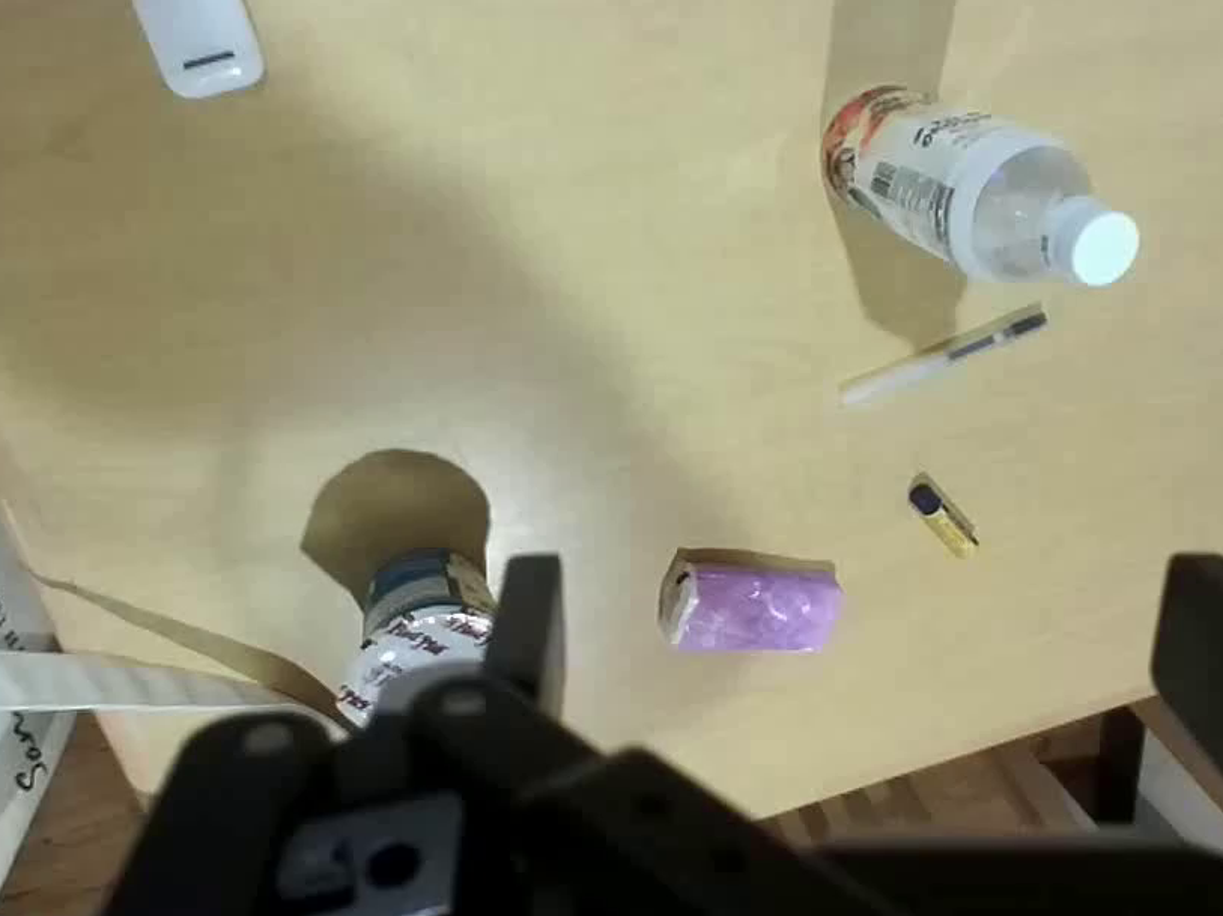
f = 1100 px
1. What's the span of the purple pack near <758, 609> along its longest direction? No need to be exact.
It's 5 inches long.
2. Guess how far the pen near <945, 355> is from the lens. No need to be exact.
I'd estimate 27 inches.
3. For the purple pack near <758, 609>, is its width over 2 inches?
yep
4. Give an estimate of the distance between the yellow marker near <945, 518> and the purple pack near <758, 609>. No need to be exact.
approx 6 inches
